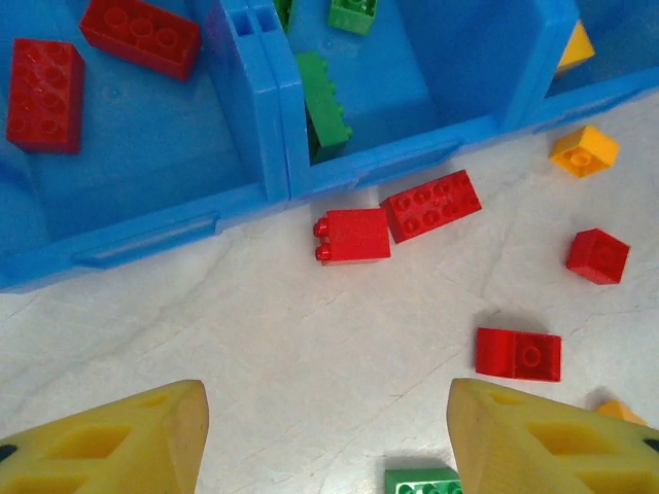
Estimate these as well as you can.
**Measured against the green brick located at (353, 15), does the yellow brick located at (587, 151) sit left or right in the frame?
[a] left
[b] right**
[b]

**From what you can see on screen, is the green brick located at (353, 15) up or down from the yellow brick located at (587, 151)?
[a] down
[b] up**
[b]

